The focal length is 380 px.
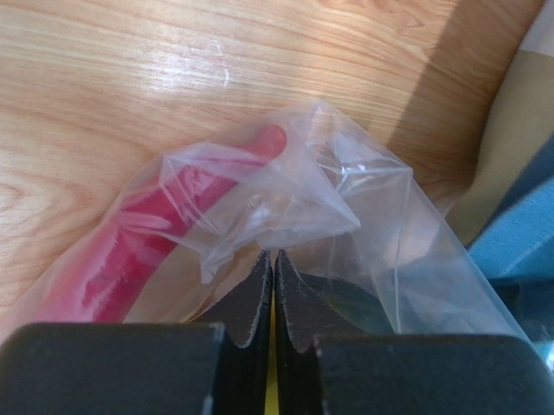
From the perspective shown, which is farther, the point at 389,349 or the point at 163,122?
the point at 163,122

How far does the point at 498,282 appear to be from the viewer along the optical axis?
0.149 meters

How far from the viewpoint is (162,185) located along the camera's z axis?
11.7 centimetres

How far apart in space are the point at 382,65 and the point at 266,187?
6.5 cm

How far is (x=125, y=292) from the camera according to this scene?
0.391ft

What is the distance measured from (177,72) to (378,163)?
0.311 ft

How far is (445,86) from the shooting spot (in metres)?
0.168

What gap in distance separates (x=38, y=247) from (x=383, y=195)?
13.3 cm

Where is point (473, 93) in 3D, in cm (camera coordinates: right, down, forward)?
(9.5, -5.5, 18.1)

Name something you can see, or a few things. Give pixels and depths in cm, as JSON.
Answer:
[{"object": "red chili", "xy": [153, 234], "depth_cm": 11.9}]

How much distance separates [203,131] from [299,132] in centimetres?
3.5

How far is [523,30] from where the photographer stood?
0.173 m

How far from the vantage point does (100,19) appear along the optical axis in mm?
90

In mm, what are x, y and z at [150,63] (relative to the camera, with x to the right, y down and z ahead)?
(-34, -39, 101)

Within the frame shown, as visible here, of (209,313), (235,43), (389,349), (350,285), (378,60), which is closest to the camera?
(389,349)

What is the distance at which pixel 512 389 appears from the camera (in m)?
0.030

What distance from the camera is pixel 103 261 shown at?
0.114 metres

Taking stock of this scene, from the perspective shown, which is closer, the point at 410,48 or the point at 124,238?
the point at 124,238
